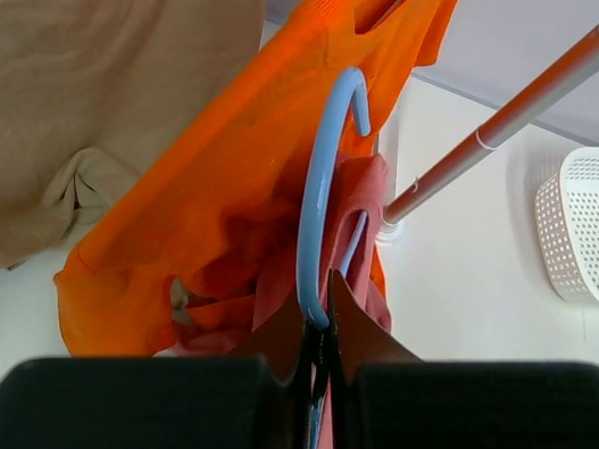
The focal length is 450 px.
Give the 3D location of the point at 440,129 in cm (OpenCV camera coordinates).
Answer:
(21.5, -14.6, 66.5)

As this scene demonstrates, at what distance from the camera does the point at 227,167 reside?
0.190 meters

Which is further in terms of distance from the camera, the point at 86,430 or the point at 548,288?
the point at 548,288

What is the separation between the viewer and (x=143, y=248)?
0.669 feet

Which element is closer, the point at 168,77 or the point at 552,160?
the point at 168,77

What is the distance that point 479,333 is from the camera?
0.577 metres

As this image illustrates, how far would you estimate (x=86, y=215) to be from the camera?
18.61 inches

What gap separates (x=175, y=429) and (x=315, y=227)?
0.064 meters

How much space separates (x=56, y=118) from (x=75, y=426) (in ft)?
1.376

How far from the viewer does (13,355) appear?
0.458 metres

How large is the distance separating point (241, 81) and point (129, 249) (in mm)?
91

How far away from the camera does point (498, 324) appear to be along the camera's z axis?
1.928 ft

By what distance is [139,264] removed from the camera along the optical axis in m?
0.219

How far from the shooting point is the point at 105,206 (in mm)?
463

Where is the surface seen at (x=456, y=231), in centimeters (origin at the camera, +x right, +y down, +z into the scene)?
(22.3, 1.0, 61.7)

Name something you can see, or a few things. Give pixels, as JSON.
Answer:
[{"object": "blue hanger", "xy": [318, 200]}]

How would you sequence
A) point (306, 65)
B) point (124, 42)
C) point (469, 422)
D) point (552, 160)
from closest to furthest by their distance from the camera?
point (469, 422)
point (306, 65)
point (124, 42)
point (552, 160)

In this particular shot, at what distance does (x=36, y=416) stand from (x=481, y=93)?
77.1 centimetres
